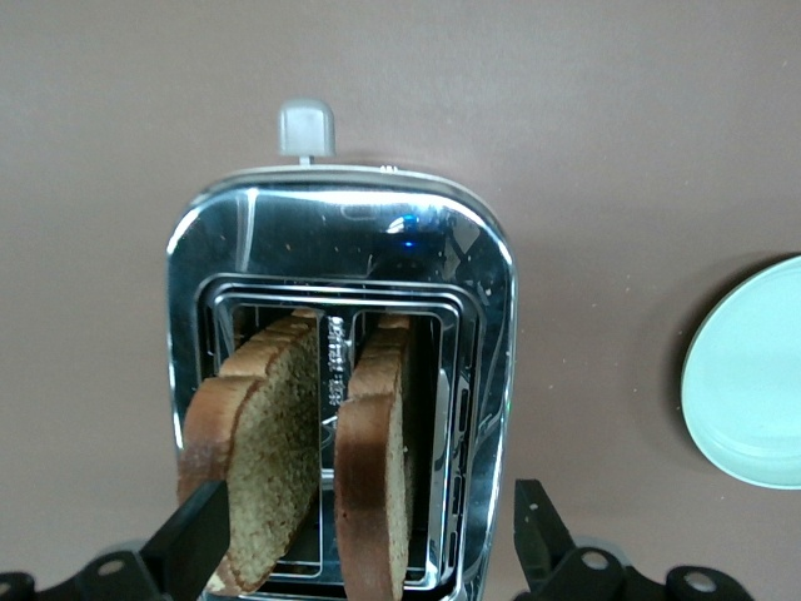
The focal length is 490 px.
Where is the toaster left-right relative to the gripper fingers, and how far in centimetres?
left by 1.0 centimeters
On the wrist camera, does the arm need to shift up or down to be pointed dead at the toaster?
up
How far ahead of the fingertips, along the gripper's axis, is the toaster in centimetres?
about 3.6 centimeters
Along the tool's pointing axis, how far past the tip is the bread slice at pixel (252, 425) in centimetres?
about 2.6 centimeters
After a 9.5 centimeters push forward along its pointing axis, is the end effector still shy of the blue plate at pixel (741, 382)?
yes
How far left/right must the TCP travel to sit in line with the bread slice at pixel (252, 425) in centimetres?
left by 4.9 centimeters
